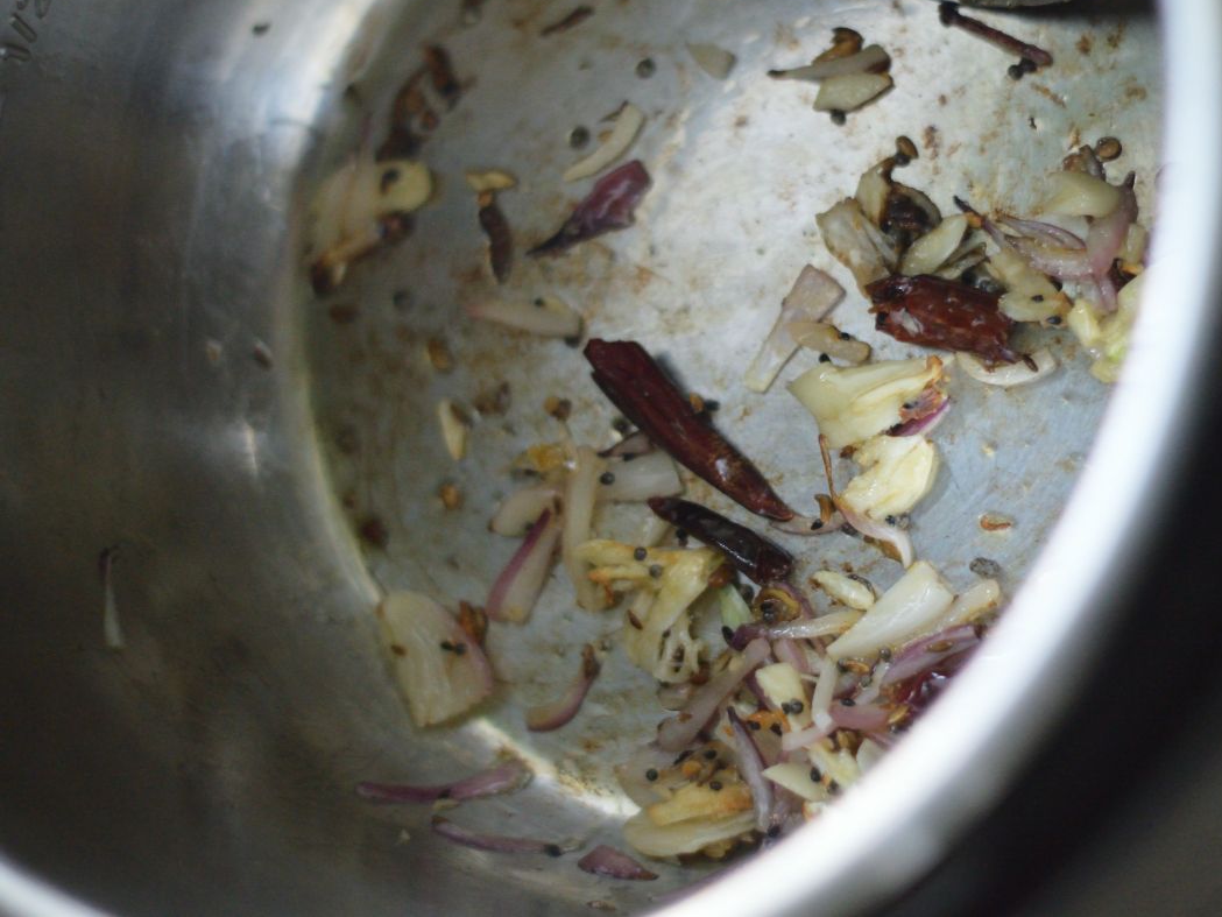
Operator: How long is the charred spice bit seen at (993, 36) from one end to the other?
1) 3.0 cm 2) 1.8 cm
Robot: 2)
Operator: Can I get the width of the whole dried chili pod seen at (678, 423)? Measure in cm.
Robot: 0.7 cm
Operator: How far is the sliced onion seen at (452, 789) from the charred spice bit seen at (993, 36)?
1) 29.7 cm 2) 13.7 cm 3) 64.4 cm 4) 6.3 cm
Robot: 2)
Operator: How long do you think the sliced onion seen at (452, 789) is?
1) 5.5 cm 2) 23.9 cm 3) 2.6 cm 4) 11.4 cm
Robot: 3)
